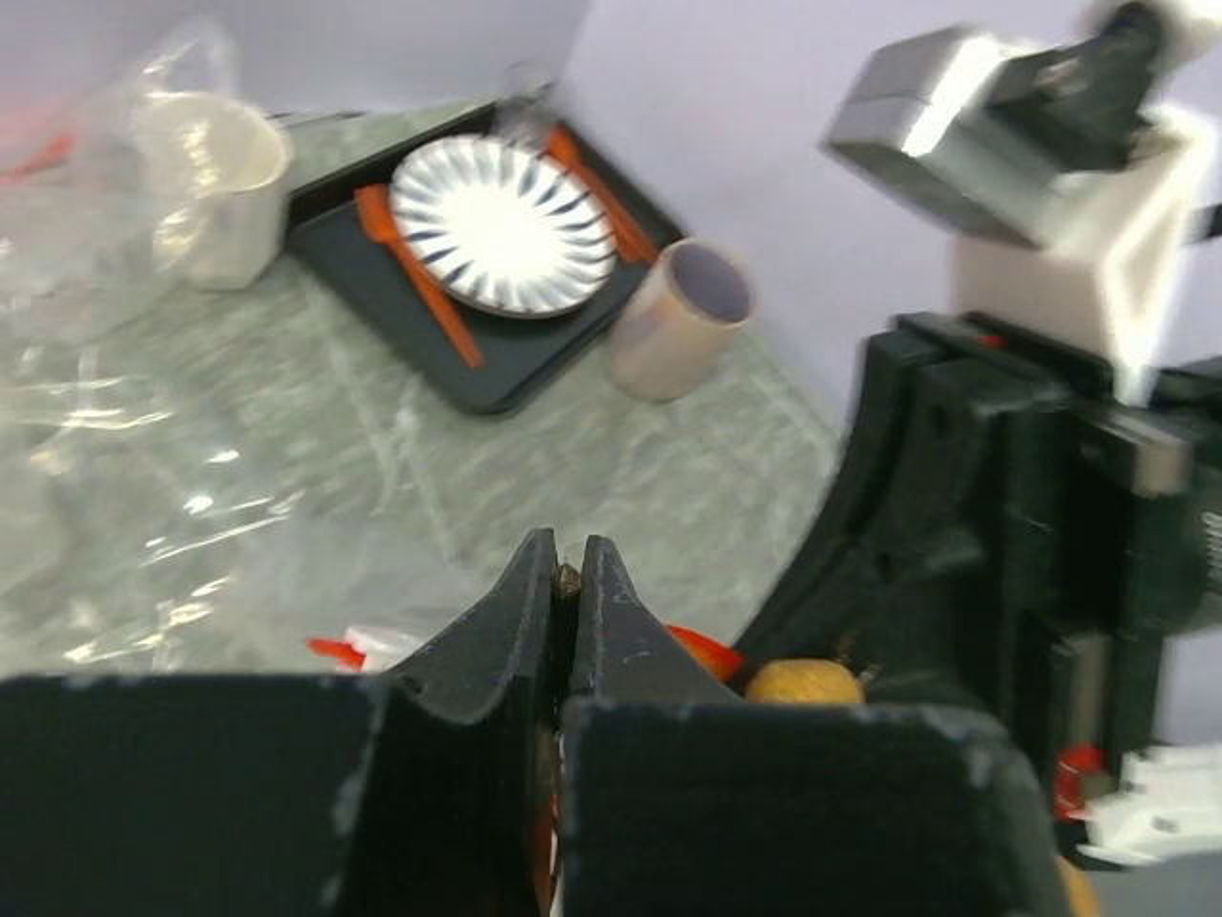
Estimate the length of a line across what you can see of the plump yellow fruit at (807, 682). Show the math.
Physical span ≈ 2.3 cm
Endpoints: (751, 682), (856, 682)
Span in the image = 856 − 751 = 105 px
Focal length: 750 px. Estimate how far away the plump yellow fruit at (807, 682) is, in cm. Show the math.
Distance from the camera = focal length × physical span / span in the image = 750 × 2.3 / 105 = 16.4 cm
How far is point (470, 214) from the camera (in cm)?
66.5
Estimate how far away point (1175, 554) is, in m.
0.134
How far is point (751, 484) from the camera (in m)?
0.669
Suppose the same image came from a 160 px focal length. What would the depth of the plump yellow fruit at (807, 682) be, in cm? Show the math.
Distance from the camera = focal length × physical span / span in the image = 160 × 2.3 / 105 = 3.5 cm
